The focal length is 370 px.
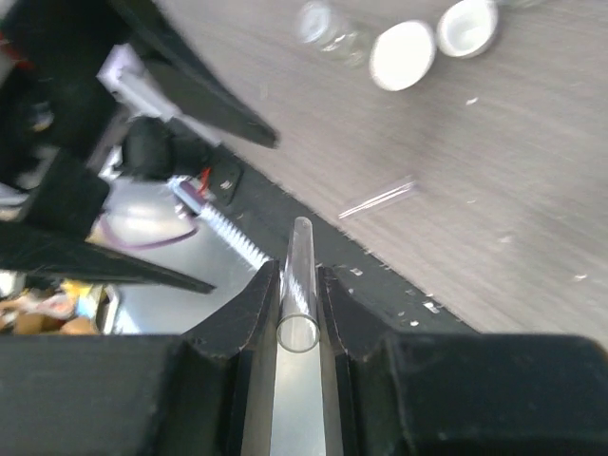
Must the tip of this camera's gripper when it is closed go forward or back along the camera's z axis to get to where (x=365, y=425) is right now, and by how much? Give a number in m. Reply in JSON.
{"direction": "back", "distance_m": 0.102}

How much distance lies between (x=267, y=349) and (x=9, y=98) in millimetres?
150

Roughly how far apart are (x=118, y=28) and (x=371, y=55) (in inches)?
12.28

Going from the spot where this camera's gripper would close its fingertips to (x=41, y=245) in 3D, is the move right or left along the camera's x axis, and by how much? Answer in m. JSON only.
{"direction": "left", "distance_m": 0.105}

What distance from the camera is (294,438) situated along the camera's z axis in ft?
1.756

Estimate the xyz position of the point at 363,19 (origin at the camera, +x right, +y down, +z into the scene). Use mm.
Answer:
(66, -236, 418)

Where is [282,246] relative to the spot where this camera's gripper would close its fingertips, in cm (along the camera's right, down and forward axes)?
(-2.9, 0.8, 37.0)

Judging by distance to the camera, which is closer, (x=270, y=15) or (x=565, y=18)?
(x=565, y=18)

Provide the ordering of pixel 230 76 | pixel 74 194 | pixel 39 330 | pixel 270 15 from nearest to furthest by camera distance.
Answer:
pixel 74 194 < pixel 270 15 < pixel 230 76 < pixel 39 330

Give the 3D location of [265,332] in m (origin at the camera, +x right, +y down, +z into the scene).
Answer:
(-0.009, 0.023, 0.082)

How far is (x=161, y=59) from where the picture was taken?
174 mm

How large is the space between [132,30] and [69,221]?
0.098 meters

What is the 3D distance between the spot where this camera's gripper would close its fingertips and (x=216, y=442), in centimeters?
9.9

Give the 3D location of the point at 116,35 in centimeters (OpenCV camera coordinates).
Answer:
(-8.8, -8.9, 17.1)

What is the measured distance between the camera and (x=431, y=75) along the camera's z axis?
0.378 m

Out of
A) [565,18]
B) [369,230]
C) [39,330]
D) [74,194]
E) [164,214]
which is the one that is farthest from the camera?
[39,330]

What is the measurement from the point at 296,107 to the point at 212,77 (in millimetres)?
309

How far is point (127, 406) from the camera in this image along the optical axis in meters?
0.030

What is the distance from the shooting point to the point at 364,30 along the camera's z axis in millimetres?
419

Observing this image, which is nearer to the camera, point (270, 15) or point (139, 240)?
point (270, 15)

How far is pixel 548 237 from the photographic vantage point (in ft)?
1.076

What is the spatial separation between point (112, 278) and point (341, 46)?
0.335m

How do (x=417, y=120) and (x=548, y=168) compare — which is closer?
(x=548, y=168)

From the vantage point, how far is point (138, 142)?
1.594ft

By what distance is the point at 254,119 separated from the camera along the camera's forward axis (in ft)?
0.668

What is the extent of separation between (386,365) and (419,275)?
0.388 metres

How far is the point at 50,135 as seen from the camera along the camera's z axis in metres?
0.169
